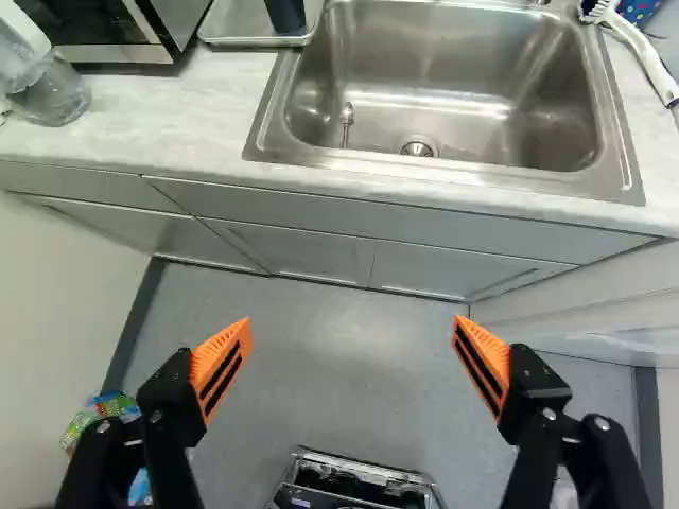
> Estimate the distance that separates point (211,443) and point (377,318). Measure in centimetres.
roughly 85.5 centimetres
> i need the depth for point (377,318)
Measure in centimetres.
roughly 115.9 centimetres
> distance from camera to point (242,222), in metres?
roughly 0.610 metres
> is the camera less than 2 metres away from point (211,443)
yes
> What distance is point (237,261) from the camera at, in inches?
roughly 39.9 inches
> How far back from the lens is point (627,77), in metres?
roughly 0.438 metres
